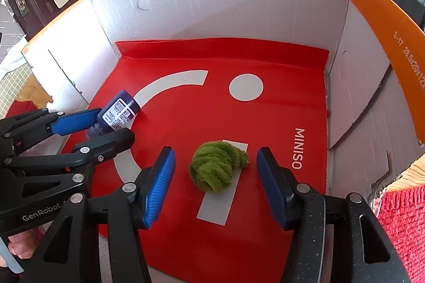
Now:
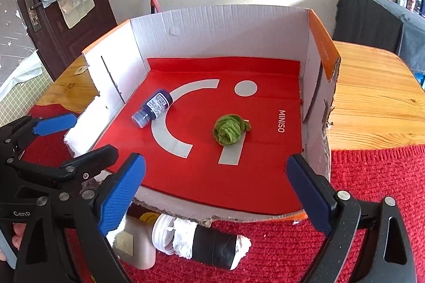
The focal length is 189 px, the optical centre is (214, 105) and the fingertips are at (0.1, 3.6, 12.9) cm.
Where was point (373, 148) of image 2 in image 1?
[408, 186]
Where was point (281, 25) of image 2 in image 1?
out of view
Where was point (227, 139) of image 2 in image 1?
[209, 188]
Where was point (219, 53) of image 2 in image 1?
[209, 33]
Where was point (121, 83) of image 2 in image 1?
[82, 79]
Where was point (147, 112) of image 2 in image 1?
[103, 128]
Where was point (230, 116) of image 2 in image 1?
[216, 146]
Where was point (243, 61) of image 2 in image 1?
[244, 44]
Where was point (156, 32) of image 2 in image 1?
[121, 6]
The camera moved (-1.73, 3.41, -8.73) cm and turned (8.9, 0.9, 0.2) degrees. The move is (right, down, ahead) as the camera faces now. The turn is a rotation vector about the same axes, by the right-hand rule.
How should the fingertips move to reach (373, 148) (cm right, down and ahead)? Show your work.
Match in image 1: (408, 186)
Lens distortion: too large to triangulate
Depth by eye ≈ 16.9 cm
Right of the camera ≈ 19.9 cm
Down from the camera ≈ 5.4 cm
Offset = (right, down, depth) - fingertips = (19.9, 5.4, 16.9) - (0.1, 3.6, 12.9) = (19.8, 1.8, 4.0) cm
If I closed now, would that point be between the fingertips? no
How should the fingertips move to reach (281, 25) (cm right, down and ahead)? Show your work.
Match in image 1: out of view, so can't triangulate
Depth by eye ≈ 22.3 cm
Right of the camera ≈ 8.9 cm
Down from the camera ≈ -10.6 cm
Offset = (right, down, depth) - fingertips = (8.9, -10.6, 22.3) - (0.1, 3.6, 12.9) = (8.8, -14.2, 9.4) cm
If I closed now, would that point be between the fingertips? no
